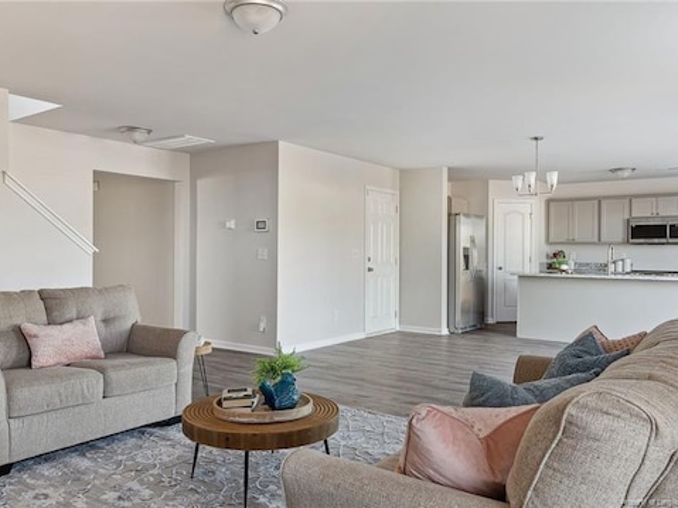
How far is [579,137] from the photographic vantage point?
5.86m

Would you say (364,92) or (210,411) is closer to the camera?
(210,411)

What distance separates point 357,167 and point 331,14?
459 cm

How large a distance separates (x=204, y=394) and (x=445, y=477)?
3395 mm

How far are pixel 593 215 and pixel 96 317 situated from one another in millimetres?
8067

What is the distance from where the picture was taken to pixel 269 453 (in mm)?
3133

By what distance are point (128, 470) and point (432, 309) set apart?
18.7ft

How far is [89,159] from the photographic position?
594 centimetres

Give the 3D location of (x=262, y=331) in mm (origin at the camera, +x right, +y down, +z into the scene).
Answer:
(-854, 867, 6287)

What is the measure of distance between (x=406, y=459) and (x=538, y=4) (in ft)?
7.57

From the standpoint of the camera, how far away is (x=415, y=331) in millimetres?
8112

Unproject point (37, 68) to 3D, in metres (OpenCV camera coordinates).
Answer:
(-1.99, -1.23, 3.68)

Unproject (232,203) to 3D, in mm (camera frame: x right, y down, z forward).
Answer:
(-1240, -594, 6571)

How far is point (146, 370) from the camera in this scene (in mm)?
3446

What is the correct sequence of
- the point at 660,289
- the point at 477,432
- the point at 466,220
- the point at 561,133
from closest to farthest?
the point at 477,432, the point at 561,133, the point at 660,289, the point at 466,220

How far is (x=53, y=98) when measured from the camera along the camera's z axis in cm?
442

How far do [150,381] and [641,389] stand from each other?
2.94m

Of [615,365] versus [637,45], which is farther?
[637,45]

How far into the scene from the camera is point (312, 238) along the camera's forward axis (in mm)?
6645

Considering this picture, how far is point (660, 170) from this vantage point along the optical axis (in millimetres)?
8231

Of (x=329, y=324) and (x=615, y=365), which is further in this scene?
(x=329, y=324)

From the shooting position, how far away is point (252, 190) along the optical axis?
640 centimetres

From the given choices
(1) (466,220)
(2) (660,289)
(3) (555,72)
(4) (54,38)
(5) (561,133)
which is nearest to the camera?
(4) (54,38)
